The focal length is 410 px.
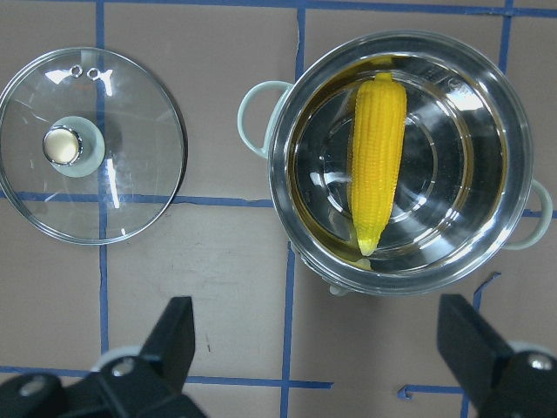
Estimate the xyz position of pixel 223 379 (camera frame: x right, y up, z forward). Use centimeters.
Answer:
(-8.2, -22.6, 53.5)

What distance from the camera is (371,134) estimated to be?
40.4 cm

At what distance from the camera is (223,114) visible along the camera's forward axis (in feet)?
1.62

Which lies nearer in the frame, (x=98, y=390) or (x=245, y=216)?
(x=98, y=390)

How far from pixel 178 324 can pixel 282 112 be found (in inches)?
10.27

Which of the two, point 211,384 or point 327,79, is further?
point 211,384

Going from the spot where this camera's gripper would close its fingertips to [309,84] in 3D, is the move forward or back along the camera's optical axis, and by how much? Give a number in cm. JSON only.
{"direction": "forward", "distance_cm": 19.4}

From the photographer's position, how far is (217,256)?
1.692 feet

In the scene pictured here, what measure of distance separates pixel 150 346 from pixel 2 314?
1.782 feet

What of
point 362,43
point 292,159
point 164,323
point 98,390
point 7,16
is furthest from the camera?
point 7,16

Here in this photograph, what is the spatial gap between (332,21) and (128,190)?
321mm

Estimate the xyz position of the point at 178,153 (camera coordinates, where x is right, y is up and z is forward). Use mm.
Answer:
(-131, 66, 501)

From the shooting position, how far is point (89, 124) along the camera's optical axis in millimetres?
462

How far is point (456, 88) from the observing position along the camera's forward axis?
0.38 m

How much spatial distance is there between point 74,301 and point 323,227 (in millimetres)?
337

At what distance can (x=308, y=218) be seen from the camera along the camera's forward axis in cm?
43.2

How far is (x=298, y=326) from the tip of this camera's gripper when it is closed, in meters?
0.38

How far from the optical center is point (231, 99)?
1.616 ft

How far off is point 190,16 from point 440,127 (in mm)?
316

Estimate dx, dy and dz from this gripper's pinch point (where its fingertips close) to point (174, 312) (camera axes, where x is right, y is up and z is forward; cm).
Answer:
(-4.7, 0.5, -2.9)

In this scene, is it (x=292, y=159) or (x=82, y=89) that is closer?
(x=292, y=159)

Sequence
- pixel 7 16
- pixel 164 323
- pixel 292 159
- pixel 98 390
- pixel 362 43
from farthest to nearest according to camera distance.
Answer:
1. pixel 7 16
2. pixel 292 159
3. pixel 362 43
4. pixel 164 323
5. pixel 98 390

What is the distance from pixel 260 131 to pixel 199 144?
77mm

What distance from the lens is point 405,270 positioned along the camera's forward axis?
1.274 ft

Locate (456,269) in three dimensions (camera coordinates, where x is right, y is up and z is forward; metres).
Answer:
(0.158, -0.057, 0.376)

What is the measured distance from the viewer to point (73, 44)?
1.598 ft

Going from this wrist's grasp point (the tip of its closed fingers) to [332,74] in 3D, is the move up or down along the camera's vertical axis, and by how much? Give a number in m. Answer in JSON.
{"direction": "up", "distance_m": 0.154}
